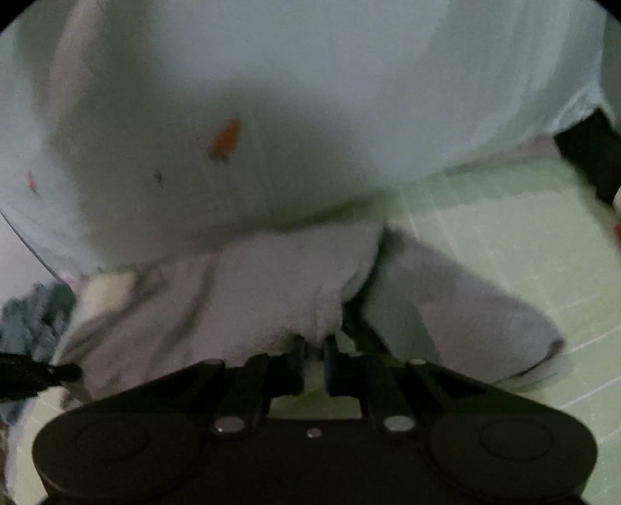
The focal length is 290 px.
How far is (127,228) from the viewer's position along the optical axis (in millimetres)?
443

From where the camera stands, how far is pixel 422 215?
0.360 meters

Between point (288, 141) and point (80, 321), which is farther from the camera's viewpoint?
point (80, 321)

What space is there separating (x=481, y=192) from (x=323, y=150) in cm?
23.0

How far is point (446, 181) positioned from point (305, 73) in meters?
0.264

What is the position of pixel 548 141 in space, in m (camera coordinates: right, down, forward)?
(0.404, -0.225, 0.345)

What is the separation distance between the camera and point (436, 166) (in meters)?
0.365

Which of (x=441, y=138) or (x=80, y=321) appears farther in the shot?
(x=80, y=321)

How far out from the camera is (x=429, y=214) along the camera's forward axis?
358 millimetres

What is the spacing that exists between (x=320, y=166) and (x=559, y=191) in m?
0.354

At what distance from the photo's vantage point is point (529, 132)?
1.034 feet

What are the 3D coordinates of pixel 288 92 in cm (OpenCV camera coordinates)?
(-3.0, -18.7, 26.2)

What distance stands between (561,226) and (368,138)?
271mm

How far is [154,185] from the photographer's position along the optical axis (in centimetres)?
35.8

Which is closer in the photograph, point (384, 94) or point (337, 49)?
point (337, 49)

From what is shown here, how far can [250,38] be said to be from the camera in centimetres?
20.7

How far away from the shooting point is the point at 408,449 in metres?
0.048
